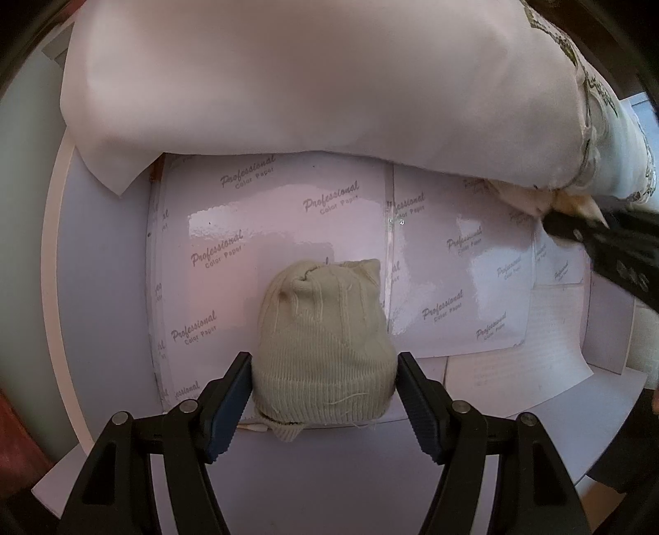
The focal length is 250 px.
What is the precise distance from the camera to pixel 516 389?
0.500 ft

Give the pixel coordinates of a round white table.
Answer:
(102, 288)

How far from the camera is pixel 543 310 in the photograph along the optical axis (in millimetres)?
149

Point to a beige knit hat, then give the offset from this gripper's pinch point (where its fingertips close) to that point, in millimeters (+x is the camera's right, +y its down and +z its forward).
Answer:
(325, 336), offset (0, -13, -30)

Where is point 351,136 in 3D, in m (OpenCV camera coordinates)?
(0.013, -0.071, 0.109)

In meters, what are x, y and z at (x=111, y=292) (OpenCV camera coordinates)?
(-0.123, 0.006, 0.108)

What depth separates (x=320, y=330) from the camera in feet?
0.331

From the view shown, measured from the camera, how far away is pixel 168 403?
14.3 cm

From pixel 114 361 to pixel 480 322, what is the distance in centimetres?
23.3

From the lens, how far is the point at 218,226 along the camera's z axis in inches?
5.30

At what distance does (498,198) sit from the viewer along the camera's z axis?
0.463 feet

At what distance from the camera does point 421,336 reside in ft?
0.467

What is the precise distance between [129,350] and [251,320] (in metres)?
0.086

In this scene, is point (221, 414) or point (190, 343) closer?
point (221, 414)

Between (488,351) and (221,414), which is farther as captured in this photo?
(488,351)

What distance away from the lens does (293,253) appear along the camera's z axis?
0.137 meters

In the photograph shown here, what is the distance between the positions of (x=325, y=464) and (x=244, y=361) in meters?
0.093

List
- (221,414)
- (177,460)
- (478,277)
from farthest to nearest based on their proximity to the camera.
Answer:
(478,277) → (221,414) → (177,460)

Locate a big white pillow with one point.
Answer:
(308, 81)

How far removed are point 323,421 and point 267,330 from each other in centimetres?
4.8
